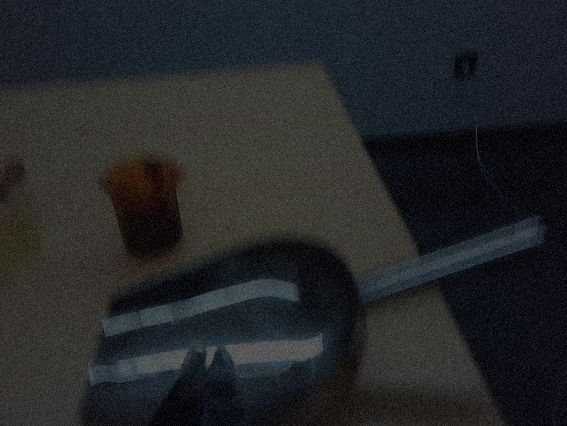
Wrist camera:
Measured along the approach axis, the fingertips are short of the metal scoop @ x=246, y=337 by 12.4 cm.
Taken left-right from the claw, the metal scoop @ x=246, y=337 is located 0.3 cm to the right.
